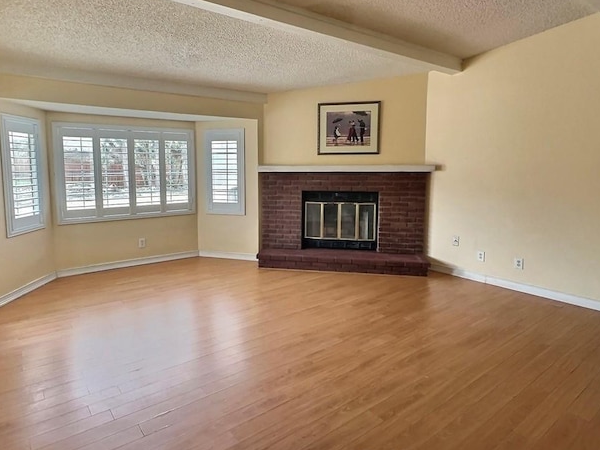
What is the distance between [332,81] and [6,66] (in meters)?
3.50

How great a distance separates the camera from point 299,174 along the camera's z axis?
18.0 feet

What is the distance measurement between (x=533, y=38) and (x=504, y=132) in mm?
922

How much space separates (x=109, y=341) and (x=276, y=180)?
3181mm

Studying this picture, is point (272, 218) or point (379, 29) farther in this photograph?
point (272, 218)

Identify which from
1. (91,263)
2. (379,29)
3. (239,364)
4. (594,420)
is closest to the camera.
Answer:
(594,420)

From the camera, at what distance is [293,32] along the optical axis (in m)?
3.12

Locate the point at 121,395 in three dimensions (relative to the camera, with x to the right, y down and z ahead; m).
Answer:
(-1.07, 1.02, 2.35)

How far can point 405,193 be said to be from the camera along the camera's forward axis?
5.18m

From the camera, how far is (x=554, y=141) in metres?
3.91

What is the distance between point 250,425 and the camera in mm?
2077

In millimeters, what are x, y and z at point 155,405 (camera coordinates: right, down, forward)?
(-829, 1036, 2250)

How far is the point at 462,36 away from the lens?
3.81 metres

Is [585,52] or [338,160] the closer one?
[585,52]

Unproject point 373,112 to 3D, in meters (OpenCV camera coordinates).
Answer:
(0.96, -1.47, 5.20)

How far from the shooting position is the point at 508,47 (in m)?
4.19

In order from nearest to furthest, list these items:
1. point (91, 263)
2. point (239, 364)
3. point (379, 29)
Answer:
point (239, 364) < point (379, 29) < point (91, 263)

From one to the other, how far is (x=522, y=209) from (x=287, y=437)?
11.5ft

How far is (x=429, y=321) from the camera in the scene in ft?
11.4

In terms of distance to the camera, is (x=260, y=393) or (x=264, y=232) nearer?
(x=260, y=393)

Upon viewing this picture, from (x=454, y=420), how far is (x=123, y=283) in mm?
3874

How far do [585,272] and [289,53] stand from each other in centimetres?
353

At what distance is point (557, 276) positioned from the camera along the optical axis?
4.00 metres
